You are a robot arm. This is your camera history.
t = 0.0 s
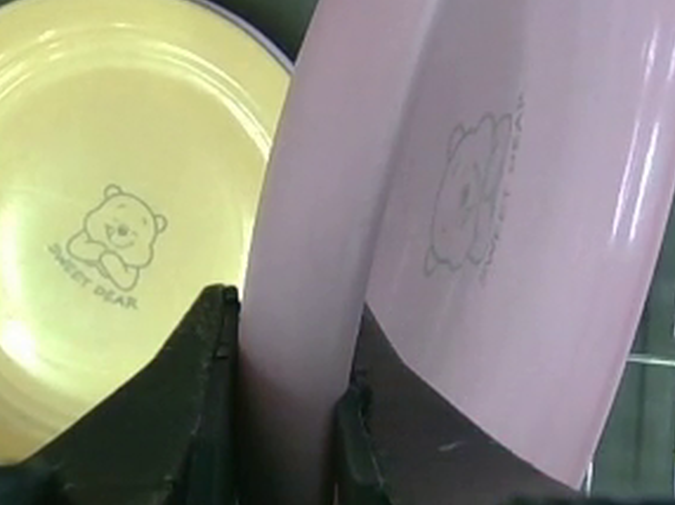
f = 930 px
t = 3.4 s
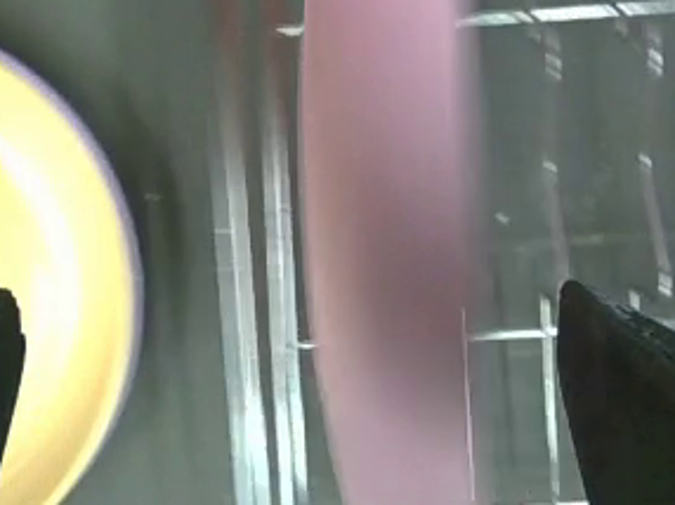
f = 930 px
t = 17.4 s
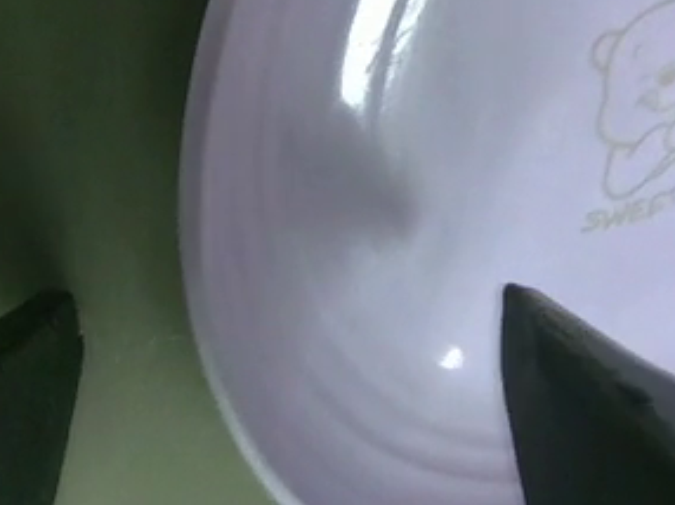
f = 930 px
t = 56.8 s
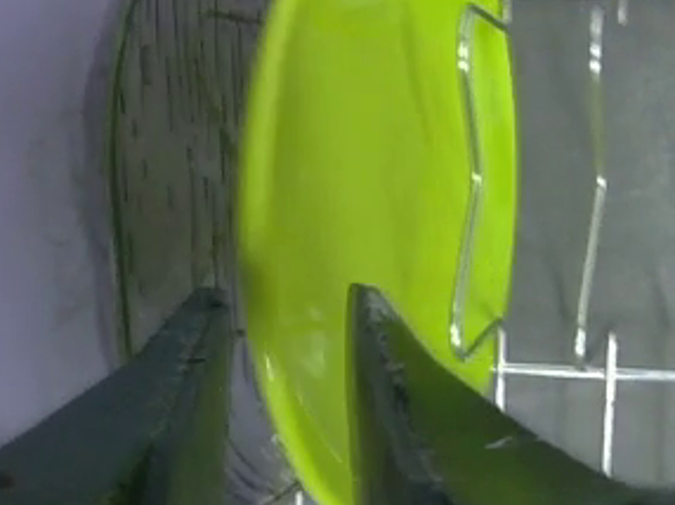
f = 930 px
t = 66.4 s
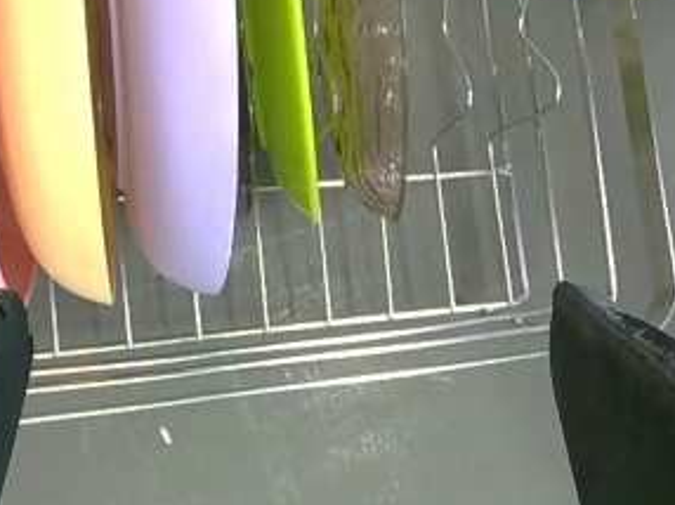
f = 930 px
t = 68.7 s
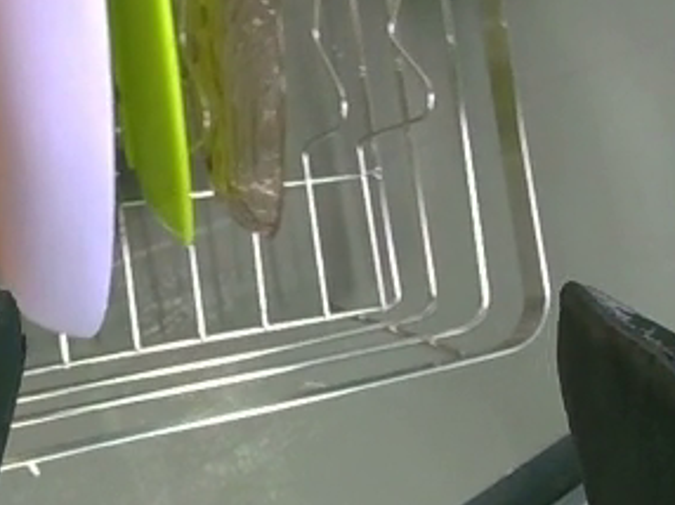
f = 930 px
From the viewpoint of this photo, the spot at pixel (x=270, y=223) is 345 millimeters away.
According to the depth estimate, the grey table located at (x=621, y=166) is 559 millimeters from the camera.
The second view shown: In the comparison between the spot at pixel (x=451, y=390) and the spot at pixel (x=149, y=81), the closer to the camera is the spot at pixel (x=451, y=390).
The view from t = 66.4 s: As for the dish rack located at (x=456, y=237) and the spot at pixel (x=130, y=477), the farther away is the dish rack located at (x=456, y=237).
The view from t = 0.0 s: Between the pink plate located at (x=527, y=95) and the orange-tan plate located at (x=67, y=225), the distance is 240 millimeters.
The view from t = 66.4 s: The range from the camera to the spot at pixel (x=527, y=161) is 486 millimeters.
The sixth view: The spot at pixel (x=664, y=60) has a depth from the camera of 582 millimeters.
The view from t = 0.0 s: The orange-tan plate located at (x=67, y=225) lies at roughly 381 millimeters from the camera.
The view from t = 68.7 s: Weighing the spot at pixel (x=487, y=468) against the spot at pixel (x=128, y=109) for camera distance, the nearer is the spot at pixel (x=128, y=109).
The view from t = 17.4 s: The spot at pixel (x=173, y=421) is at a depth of 170 millimeters.
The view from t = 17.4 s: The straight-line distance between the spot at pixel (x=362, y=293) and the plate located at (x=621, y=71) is 58 millimeters.
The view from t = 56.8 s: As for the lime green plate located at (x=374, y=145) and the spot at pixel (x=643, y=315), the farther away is the spot at pixel (x=643, y=315).
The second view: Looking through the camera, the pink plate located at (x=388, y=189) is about 150 millimeters away.
